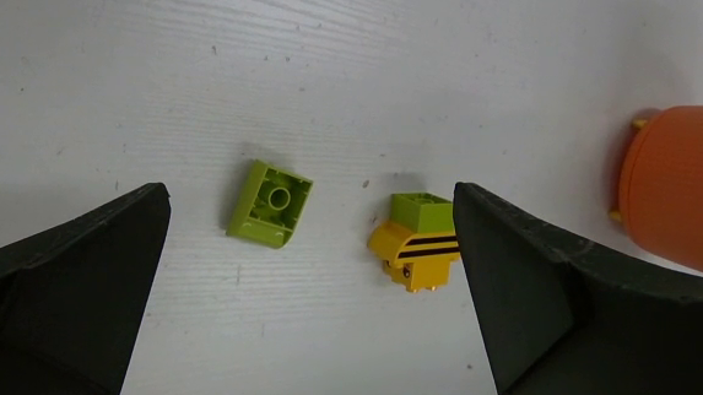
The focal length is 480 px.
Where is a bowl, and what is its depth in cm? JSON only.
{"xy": [674, 184], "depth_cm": 38.8}
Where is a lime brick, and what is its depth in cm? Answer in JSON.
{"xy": [270, 204], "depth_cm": 26.9}
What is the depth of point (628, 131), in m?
0.45
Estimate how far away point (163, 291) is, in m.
0.27
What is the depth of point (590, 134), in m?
0.43
